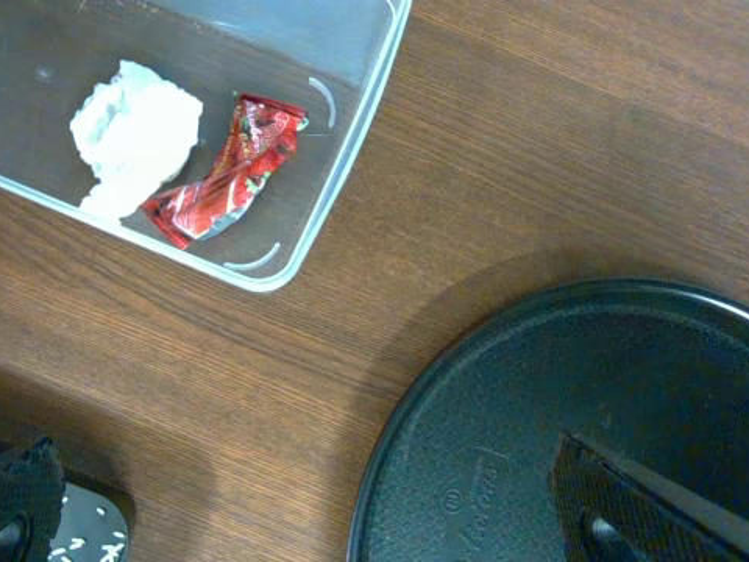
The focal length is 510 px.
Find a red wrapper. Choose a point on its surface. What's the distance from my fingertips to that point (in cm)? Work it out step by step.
Where the fingertips would meet: at (305, 461), depth ≈ 9.5 cm
Red wrapper: at (192, 211), depth ≈ 29.7 cm
Forward = object depth − fingertip depth = 29.7 − 9.5 = 20.2 cm
Right of the fingertips ≈ -6.8 cm
Down from the fingertips ≈ -7.5 cm
Distance = √(forward² + right² + down²) = √(20.2² + (-6.8)² + (-7.5)²) = 22.6 cm
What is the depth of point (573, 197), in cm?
34.9
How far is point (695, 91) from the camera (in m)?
0.369
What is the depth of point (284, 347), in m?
0.321
